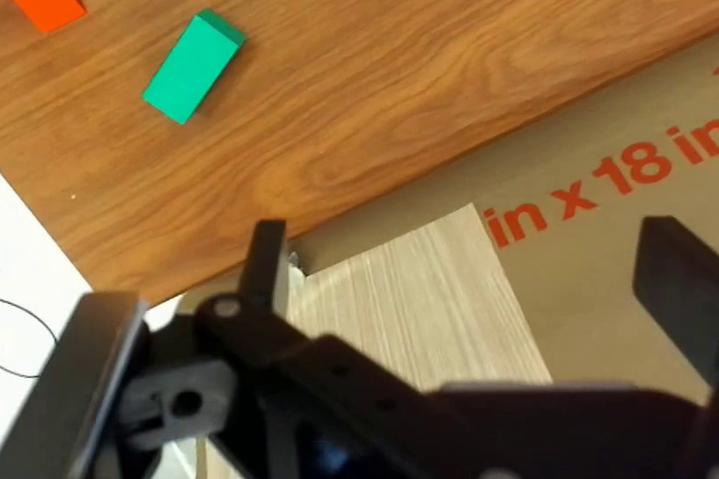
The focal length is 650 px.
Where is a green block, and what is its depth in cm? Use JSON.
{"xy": [205, 47], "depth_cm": 35.0}
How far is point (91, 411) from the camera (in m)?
0.087
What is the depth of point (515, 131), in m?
0.400
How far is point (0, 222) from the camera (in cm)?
127.5
